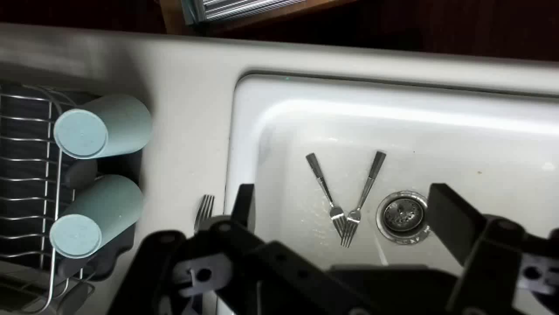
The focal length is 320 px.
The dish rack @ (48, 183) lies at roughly 19.4 inches from the camera.
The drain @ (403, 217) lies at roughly 25.4 inches from the camera.
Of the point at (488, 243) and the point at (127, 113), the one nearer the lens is the point at (488, 243).
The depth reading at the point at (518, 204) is 23.6 inches.
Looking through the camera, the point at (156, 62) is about 19.0 inches away.
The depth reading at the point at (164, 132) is 19.6 inches.
